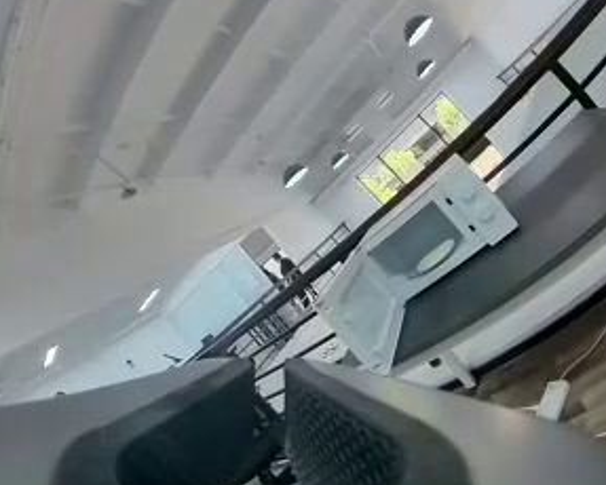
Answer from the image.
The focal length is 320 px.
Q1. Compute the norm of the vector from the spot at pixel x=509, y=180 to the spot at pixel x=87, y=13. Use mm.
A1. Straight line: 3288 millimeters.

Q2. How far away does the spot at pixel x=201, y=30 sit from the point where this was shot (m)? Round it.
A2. About 3.27 meters from the camera.

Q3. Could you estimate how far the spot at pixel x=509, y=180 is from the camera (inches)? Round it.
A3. I'd estimate 51 inches.

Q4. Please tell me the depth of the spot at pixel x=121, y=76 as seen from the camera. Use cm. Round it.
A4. Approximately 280 centimeters.

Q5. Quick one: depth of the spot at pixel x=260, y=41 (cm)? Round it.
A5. The spot at pixel x=260, y=41 sits about 412 centimeters away.

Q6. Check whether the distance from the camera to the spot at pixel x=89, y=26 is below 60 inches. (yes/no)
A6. no

